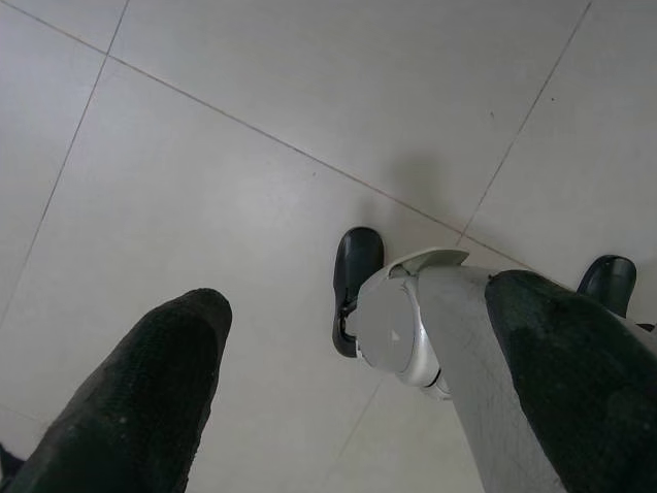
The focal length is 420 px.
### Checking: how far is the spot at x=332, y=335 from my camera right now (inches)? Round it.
Around 25 inches.

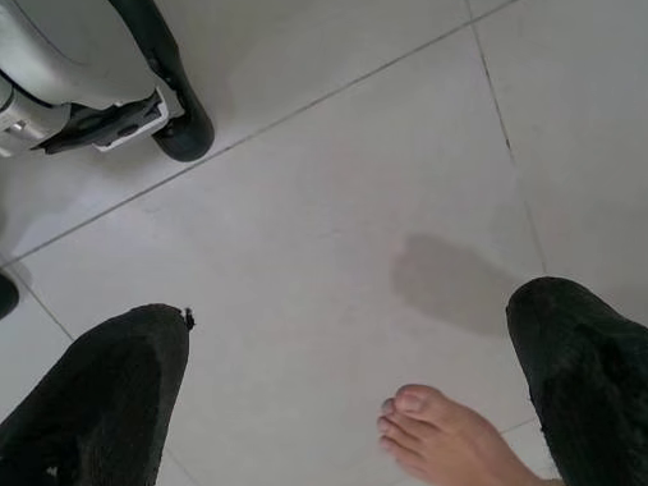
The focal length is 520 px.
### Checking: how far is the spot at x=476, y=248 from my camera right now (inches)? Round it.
Around 27 inches.

